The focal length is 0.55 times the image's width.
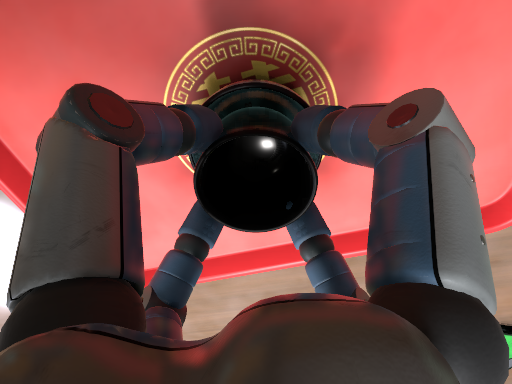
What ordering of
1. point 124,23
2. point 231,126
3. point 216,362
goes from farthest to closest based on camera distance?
point 124,23 → point 231,126 → point 216,362

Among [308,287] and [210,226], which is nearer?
[210,226]

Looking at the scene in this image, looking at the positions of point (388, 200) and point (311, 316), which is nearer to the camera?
point (311, 316)

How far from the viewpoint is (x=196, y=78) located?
18.1 centimetres

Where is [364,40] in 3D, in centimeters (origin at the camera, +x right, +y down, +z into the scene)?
(6.3, -8.8, 16.7)

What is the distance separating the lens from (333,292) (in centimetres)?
13.7

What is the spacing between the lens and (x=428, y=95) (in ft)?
0.252

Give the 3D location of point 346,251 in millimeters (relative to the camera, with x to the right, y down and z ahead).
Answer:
(79, 52, 252)

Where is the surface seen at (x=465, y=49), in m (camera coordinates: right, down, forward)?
(0.123, -0.084, 0.170)

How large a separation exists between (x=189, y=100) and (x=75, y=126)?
0.128 m

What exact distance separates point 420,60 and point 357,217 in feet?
0.414

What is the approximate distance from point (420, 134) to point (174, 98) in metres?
0.157

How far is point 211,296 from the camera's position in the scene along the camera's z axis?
1.064 ft

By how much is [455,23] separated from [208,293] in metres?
0.309

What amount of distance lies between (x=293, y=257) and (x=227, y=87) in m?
0.165

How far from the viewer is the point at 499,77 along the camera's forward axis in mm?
179

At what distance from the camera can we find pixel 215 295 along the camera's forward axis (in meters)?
0.323

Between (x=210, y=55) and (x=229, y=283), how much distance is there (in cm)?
22.6

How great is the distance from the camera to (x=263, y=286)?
0.312 m

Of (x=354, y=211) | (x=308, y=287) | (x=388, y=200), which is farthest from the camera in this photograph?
(x=308, y=287)

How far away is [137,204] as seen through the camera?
0.228 ft

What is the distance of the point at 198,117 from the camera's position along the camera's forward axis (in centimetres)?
11.8

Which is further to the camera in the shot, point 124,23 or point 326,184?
point 326,184
